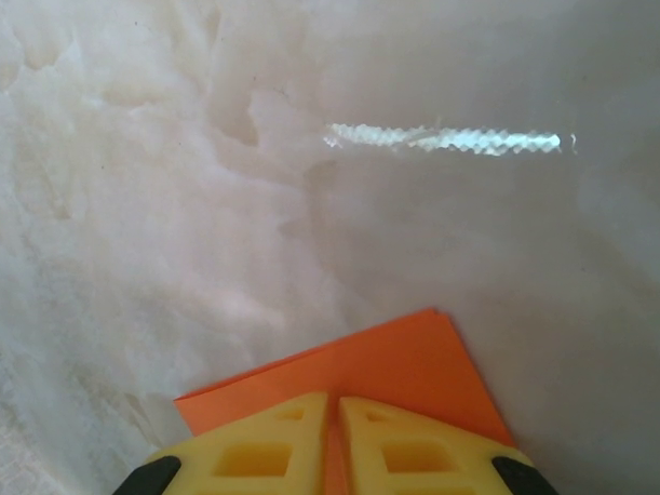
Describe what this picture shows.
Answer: A yellow two-fingered gripper is over a folded orange sheet that looks like paper, lying on a pale, glossy, marbled surface with a bright streak of reflected light.
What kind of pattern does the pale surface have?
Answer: It has a cloudy, marble-like pattern in cream and beige tones.
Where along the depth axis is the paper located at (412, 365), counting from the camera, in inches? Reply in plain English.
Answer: Close to 3.1 inches.
